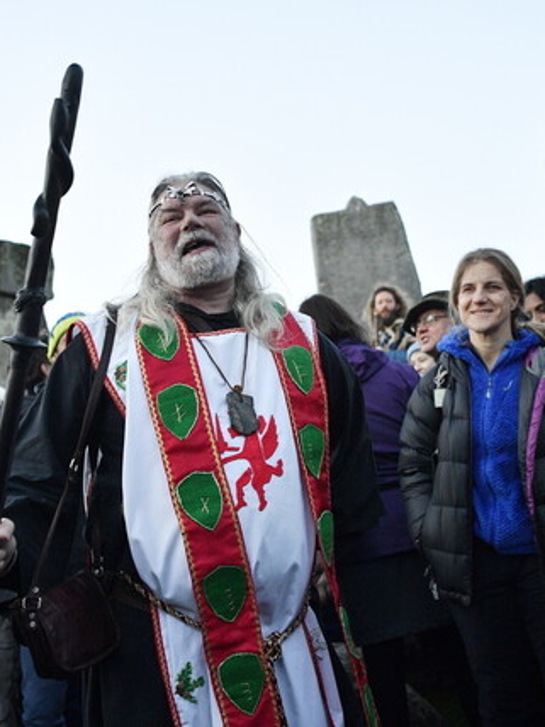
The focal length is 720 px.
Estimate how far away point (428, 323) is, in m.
3.93
